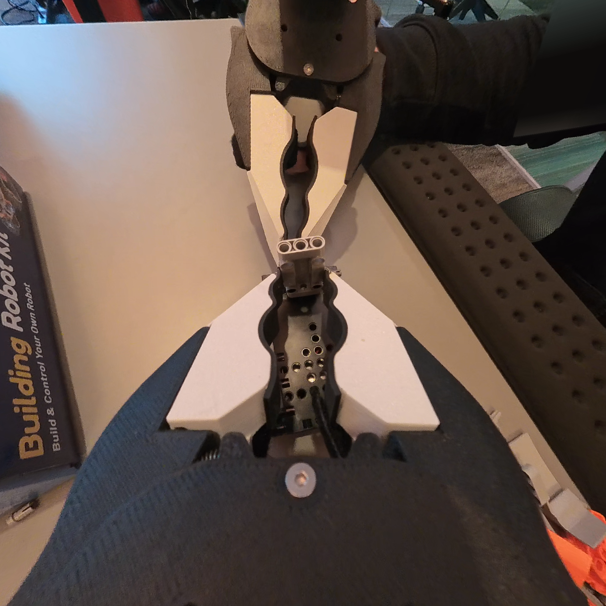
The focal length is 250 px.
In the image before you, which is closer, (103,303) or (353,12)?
(353,12)

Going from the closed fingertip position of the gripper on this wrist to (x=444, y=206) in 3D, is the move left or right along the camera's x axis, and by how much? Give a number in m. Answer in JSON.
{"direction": "right", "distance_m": 0.132}

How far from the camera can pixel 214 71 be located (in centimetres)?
30.7

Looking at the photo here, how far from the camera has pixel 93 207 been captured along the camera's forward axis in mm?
213

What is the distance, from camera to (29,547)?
0.429 ft

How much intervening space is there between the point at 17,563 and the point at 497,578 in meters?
0.215

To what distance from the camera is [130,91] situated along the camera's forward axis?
27.5 centimetres

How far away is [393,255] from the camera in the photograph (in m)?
0.235

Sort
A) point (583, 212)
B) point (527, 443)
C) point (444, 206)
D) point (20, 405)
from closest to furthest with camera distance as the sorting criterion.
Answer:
point (20, 405), point (527, 443), point (444, 206), point (583, 212)

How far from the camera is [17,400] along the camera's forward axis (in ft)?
0.399

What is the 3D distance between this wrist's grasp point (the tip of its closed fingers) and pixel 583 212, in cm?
31.6

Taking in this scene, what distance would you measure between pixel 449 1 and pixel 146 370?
53.4 centimetres

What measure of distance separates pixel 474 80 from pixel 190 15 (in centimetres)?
170.5

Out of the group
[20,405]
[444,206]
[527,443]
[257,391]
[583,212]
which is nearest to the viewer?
[257,391]

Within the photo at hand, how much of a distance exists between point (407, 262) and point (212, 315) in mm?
176

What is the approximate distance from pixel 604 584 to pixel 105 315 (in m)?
0.352

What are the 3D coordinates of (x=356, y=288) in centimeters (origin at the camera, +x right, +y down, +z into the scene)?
(4.5, -1.2, 21.6)

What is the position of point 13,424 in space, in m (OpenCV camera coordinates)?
(-0.131, 0.055, 0.115)

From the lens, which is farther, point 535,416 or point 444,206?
point 444,206

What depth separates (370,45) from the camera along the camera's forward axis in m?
0.143

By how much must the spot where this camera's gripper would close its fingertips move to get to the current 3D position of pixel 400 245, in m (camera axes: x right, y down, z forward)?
(0.091, -0.039, 0.088)

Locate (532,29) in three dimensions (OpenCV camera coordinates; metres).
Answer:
(0.218, -0.259, 0.241)

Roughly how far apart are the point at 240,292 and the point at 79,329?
0.365 ft

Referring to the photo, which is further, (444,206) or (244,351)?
(444,206)

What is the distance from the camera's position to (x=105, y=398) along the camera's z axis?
161 millimetres

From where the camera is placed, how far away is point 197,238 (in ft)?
0.706

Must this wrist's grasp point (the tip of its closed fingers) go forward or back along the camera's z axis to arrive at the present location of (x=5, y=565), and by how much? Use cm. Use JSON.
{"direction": "back", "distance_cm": 2.5}
